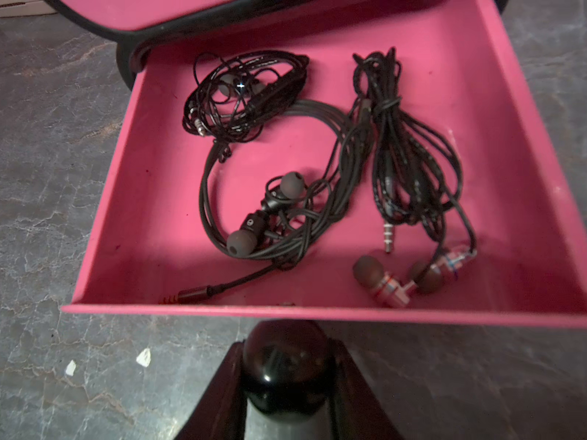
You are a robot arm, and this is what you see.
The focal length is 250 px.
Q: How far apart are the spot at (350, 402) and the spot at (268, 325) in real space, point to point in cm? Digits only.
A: 3.0
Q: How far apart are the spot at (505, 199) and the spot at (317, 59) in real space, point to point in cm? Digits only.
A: 11.9
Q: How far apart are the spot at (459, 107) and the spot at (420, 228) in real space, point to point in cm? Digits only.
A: 5.8
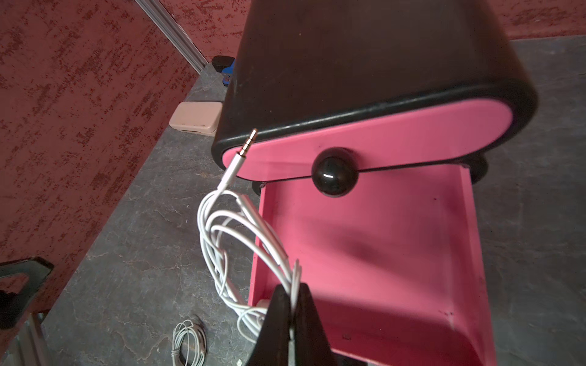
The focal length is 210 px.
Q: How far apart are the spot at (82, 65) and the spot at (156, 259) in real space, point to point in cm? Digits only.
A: 43.7
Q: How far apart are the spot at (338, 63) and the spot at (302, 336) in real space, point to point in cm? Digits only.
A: 13.2
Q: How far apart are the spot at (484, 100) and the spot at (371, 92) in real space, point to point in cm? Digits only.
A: 4.9
